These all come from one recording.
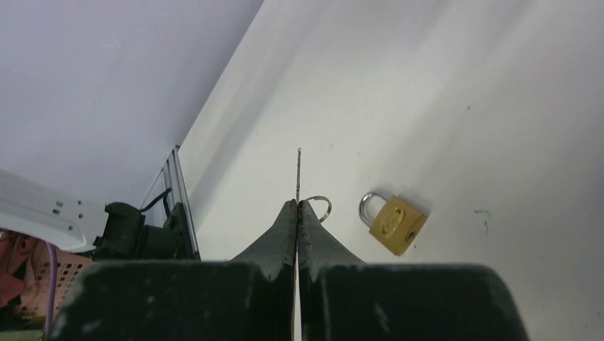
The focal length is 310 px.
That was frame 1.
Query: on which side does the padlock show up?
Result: right
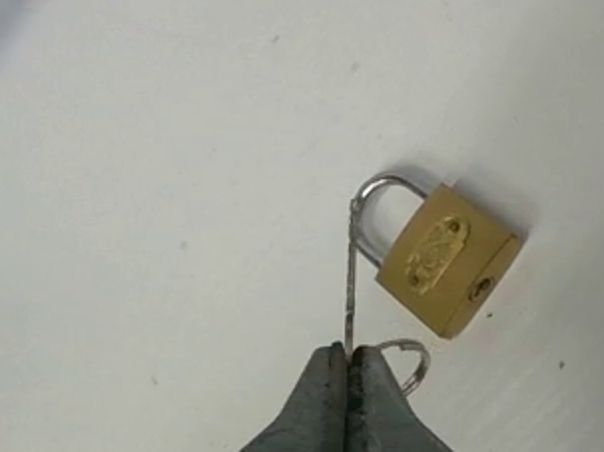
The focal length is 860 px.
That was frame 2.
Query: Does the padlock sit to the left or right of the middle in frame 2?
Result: right
